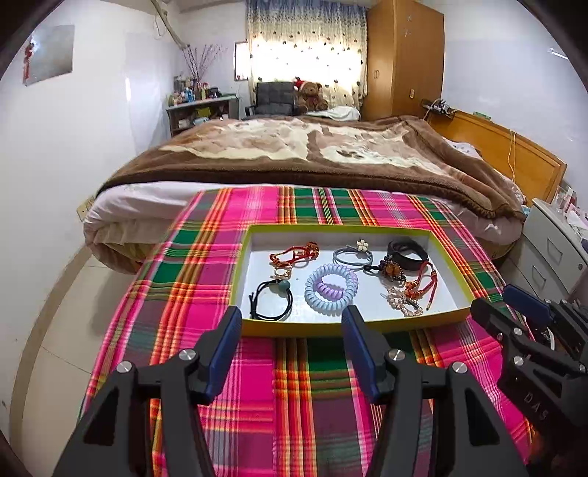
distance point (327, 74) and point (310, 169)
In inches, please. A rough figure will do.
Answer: 91 in.
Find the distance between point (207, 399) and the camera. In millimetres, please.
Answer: 61 mm.
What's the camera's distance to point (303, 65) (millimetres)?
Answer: 1901 mm.
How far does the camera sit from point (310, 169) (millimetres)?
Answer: 575 mm.
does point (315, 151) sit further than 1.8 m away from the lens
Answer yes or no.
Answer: No.
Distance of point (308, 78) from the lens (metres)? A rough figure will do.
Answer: 2.01 m.
